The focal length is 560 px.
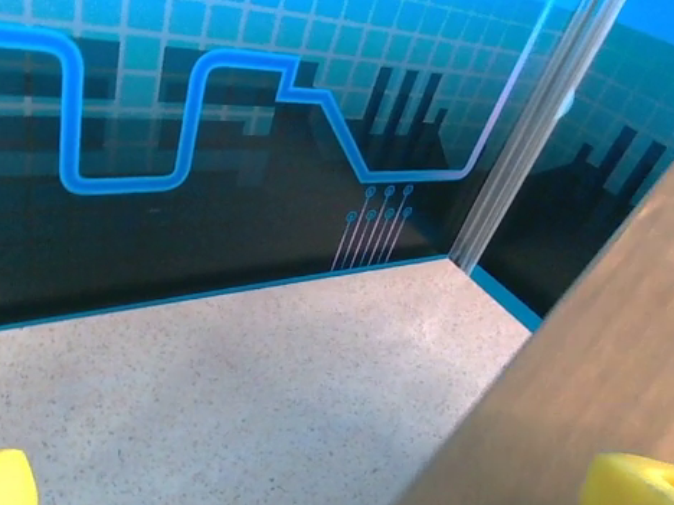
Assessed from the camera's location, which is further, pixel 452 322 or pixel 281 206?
pixel 452 322

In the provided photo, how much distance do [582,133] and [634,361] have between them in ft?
2.609

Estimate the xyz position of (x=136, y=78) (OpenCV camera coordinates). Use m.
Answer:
(-0.182, -0.157, 0.500)

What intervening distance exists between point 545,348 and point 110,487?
436mm

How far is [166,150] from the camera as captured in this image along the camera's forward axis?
56.0 centimetres

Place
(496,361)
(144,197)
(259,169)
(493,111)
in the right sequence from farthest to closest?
(493,111) > (496,361) > (259,169) > (144,197)

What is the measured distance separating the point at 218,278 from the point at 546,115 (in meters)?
0.537

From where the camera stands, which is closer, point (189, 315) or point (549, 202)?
point (189, 315)

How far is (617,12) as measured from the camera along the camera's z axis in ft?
2.547

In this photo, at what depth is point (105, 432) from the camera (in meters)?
0.488

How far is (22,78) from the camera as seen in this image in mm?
443

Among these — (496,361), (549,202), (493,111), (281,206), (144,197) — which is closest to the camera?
(144,197)

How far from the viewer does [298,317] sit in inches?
27.93

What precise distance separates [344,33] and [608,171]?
1.443ft

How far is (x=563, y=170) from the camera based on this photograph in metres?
0.862

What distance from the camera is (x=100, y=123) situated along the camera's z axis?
50.3 centimetres

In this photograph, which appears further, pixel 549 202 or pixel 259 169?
pixel 549 202

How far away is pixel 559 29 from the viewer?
0.804 metres

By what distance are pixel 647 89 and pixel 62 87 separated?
2.322ft

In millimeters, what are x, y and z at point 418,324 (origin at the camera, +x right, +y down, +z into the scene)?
(111, 100, 781)

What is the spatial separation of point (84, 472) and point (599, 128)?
0.772 metres

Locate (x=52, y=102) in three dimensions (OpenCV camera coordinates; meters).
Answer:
(-0.244, -0.129, 0.469)

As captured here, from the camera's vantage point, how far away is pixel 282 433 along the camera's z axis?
21.72 inches
